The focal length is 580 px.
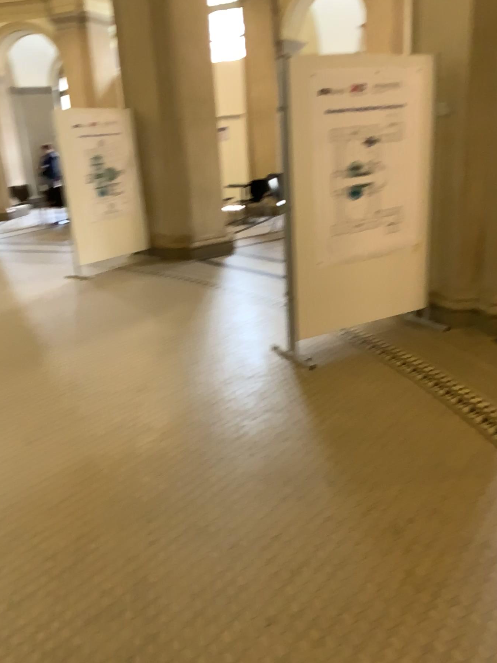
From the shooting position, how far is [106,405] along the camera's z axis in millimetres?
3558

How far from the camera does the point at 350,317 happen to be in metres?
4.28

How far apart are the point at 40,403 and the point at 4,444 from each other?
523 mm

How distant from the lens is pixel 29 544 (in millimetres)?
2348

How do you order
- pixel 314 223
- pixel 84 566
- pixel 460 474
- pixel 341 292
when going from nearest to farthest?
1. pixel 84 566
2. pixel 460 474
3. pixel 314 223
4. pixel 341 292

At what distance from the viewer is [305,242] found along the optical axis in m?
3.87

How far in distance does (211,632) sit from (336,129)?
3.08 meters

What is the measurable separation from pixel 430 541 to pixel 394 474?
46 cm

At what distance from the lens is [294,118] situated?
3637 mm

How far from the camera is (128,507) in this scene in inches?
99.9

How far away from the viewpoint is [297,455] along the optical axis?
2.88m

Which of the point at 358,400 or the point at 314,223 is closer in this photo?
the point at 358,400

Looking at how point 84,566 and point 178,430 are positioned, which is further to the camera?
point 178,430

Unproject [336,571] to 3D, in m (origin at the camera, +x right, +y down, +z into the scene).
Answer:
(0.31, 0.86, 2.10)

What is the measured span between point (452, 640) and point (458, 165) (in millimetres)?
3354

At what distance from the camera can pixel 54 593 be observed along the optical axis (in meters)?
2.08

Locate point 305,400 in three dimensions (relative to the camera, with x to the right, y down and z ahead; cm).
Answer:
(34, 41, 349)

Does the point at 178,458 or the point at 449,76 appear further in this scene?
the point at 449,76

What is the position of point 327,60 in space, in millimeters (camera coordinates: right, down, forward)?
(497, -1698, 3663)

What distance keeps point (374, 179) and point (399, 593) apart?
9.43 feet

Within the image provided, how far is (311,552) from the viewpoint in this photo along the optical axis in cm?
220

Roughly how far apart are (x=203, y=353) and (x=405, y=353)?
1.46m

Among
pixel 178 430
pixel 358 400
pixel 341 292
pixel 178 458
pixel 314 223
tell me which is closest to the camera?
pixel 178 458
